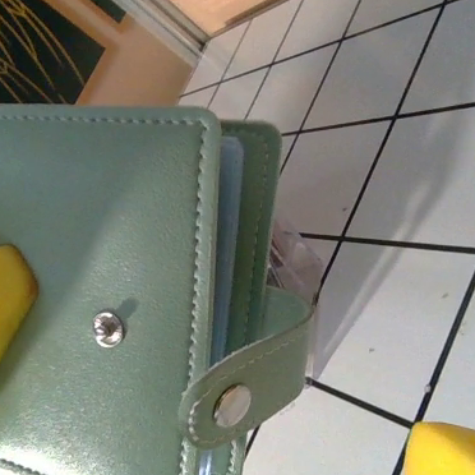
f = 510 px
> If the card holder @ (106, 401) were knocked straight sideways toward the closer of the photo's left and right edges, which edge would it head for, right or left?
Left.
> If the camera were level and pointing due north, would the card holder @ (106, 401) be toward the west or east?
West.
